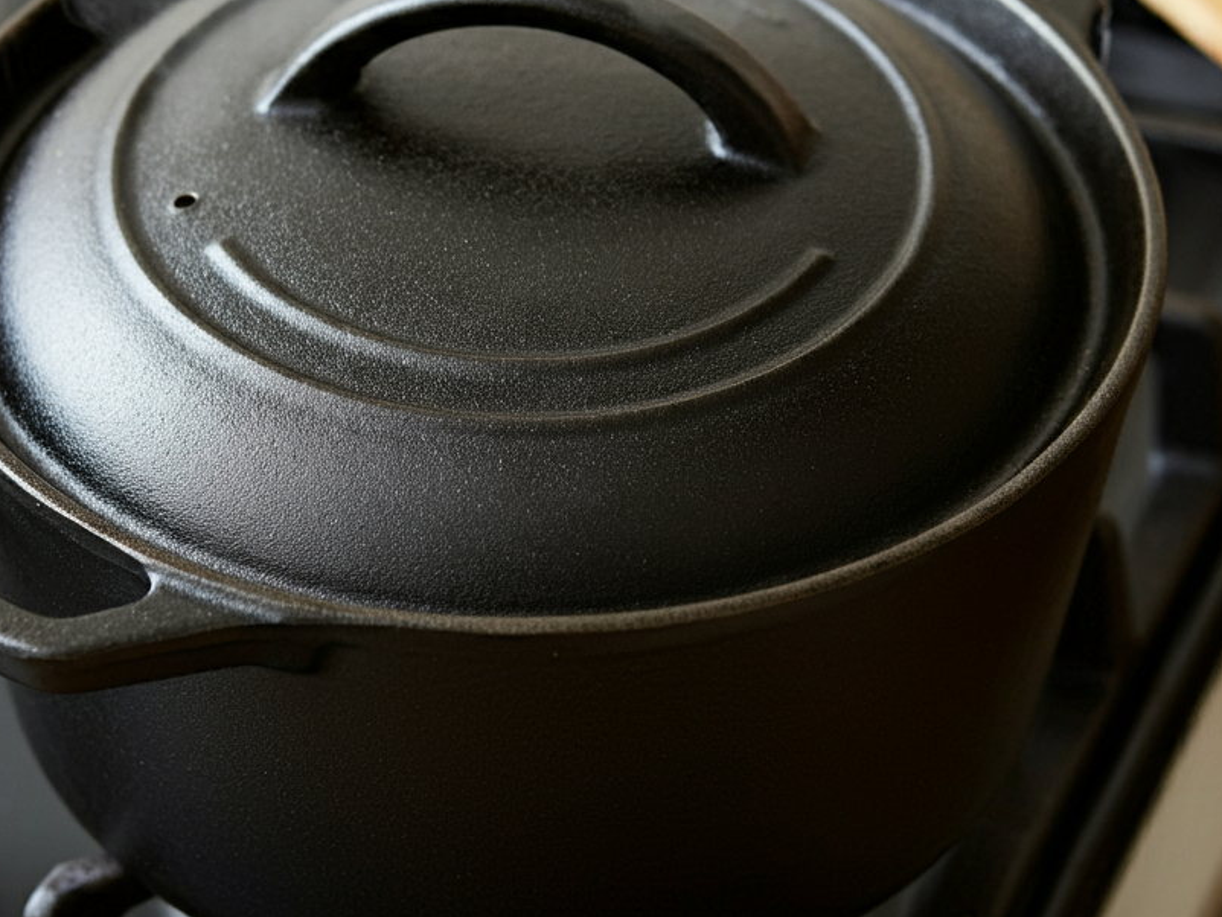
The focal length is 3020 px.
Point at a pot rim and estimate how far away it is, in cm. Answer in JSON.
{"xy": [509, 623], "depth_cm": 54.1}
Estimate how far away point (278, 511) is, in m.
0.57
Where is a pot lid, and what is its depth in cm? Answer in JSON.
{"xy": [537, 241], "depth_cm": 60.4}
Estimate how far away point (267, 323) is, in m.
0.59
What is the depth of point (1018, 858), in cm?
70.1
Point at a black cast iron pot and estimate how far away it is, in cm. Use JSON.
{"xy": [527, 396], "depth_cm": 58.0}
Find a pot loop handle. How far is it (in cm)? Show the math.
Location: (564, 11)
Opposite edges: (340, 11), (812, 124)
Size in pixels = sqrt((812 - 340)^2 + (124 - 11)^2) = 485 px
Physical size: about 9.7 cm
Distance from the camera = focal length * physical size / size in pixels = 3020 * 9.7 / 485 = 60.4 cm
